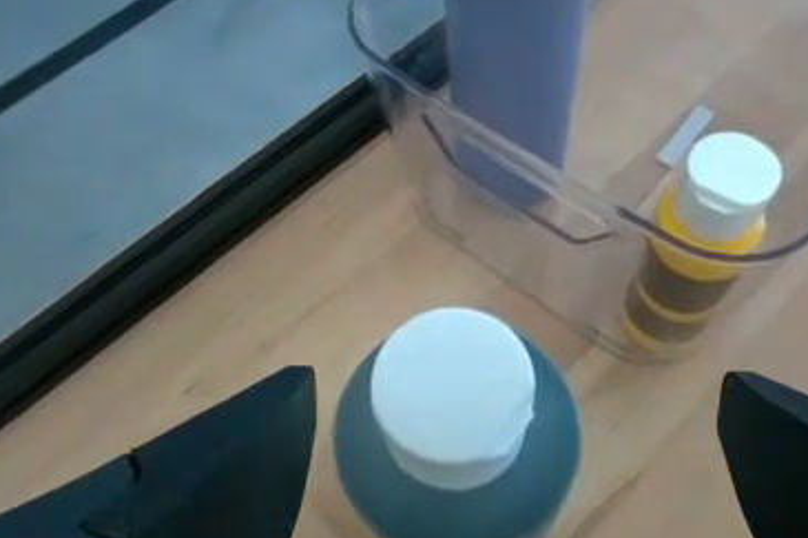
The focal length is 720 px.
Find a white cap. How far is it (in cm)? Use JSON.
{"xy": [454, 375], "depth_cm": 11.9}
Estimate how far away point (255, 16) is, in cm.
161.5
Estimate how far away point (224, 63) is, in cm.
154.9
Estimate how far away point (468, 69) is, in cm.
25.6
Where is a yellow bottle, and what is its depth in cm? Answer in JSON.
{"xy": [711, 213], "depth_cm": 21.0}
